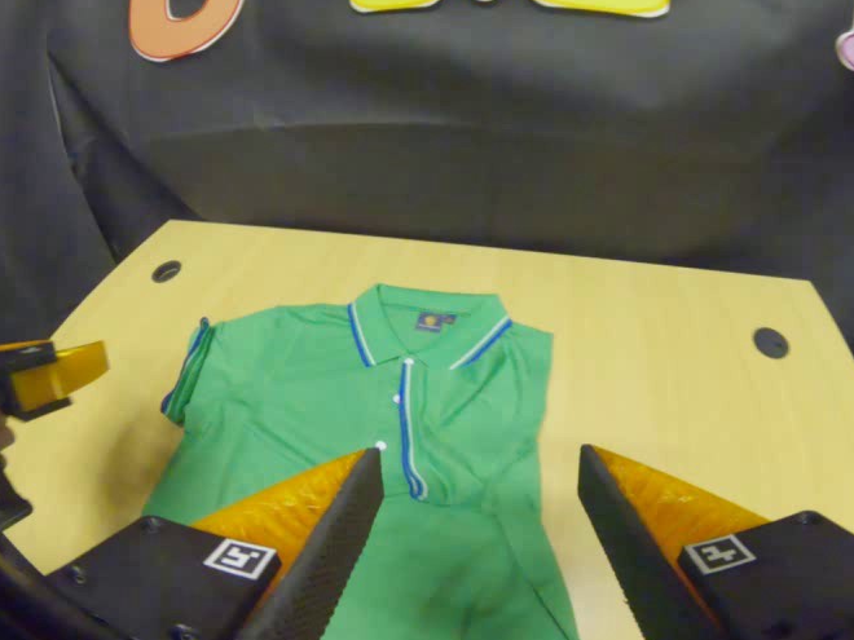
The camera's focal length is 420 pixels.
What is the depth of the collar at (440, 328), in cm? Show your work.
Physical size: about 16.6 cm
Edge pixels: (350, 324), (504, 331)
Size in pixels = sqrt((504 - 350)^2 + (331 - 324)^2) = 154 px
Depth = focal length * physical size / size in pixels = 420 * 16.6 / 154 = 45.3 cm
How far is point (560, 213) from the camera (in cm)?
51.9
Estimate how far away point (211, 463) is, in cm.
29.3
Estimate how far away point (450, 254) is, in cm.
55.6
